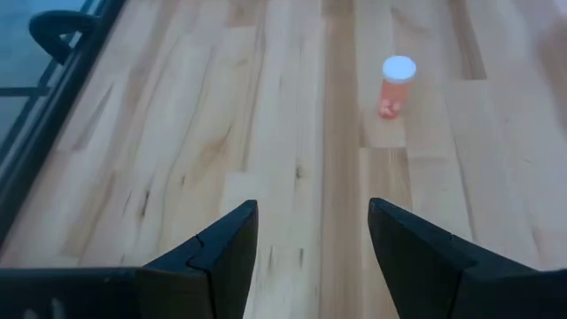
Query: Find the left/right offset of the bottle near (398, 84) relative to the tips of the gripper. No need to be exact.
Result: 8 cm right
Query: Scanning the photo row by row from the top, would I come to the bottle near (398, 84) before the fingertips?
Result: yes
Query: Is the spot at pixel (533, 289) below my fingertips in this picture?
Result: yes
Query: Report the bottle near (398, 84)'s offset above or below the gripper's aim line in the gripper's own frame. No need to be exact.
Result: 3 cm up
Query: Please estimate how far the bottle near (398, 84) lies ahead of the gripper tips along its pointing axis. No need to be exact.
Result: approx. 15 cm
